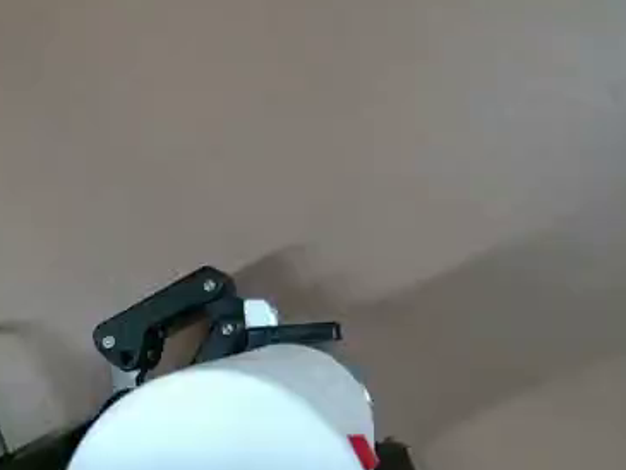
Operator: how far away is the surface at (388, 427) from the camera in this shot
Robot: The picture puts the surface at (388, 427) at a depth of 11.8in.
Operator: What is the Euclidean distance between the surface at (349, 227) and the surface at (505, 455)?
Robot: The distance of the surface at (349, 227) from the surface at (505, 455) is about 4.8in.
Operator: does the camera sit more than 30in from the surface at (349, 227)
(yes/no)
Robot: No.
Operator: Quick one: depth of the surface at (270, 7)?
Robot: The depth at the surface at (270, 7) is 12.3in.
Operator: What distance is the surface at (31, 299) from the camera at?
Robot: The range from the camera to the surface at (31, 299) is 12.5in.
